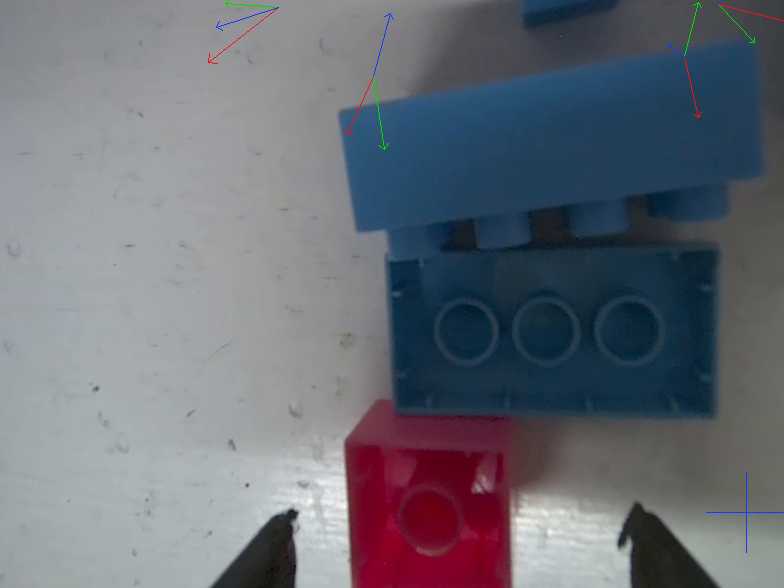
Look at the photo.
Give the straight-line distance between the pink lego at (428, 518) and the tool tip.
0.8 cm.

